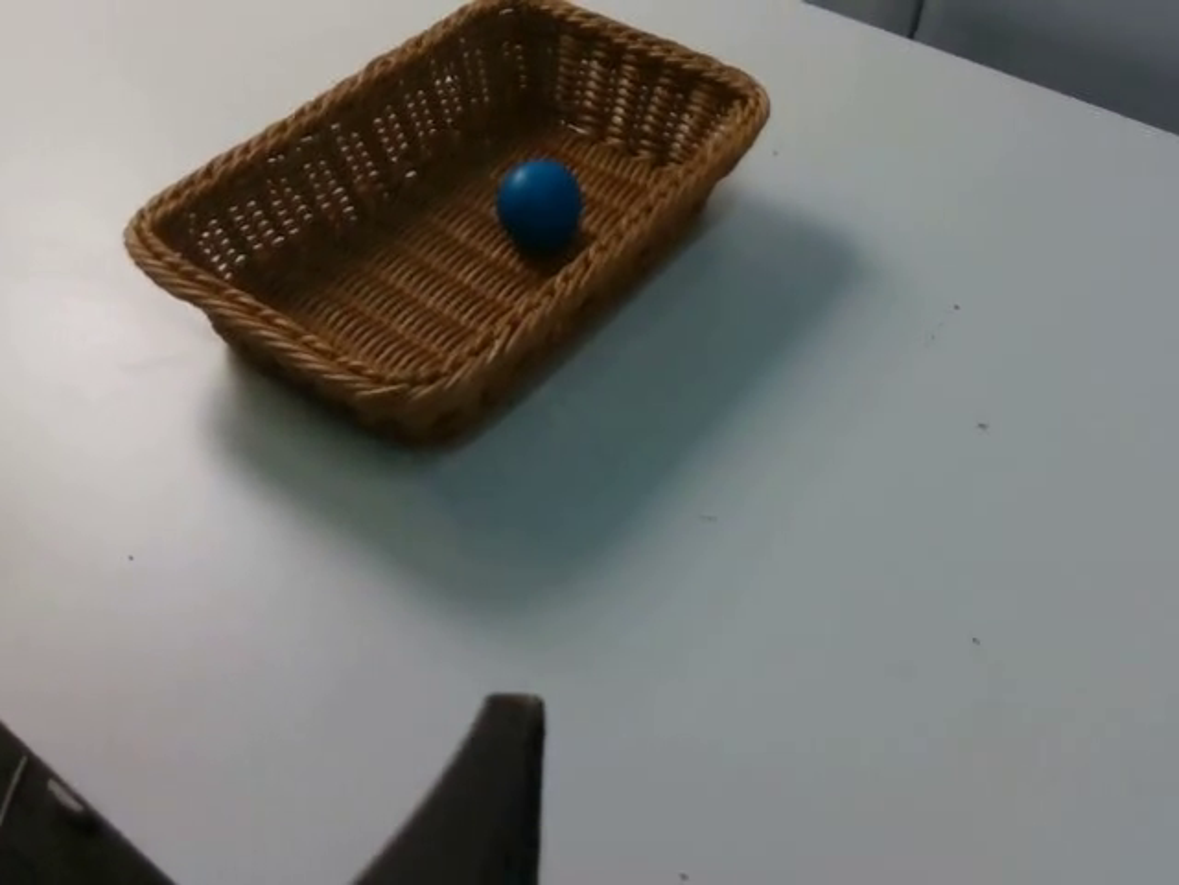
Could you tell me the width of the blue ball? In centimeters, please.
Approx. 4 centimetres.
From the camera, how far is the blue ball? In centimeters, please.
Approx. 56 centimetres.
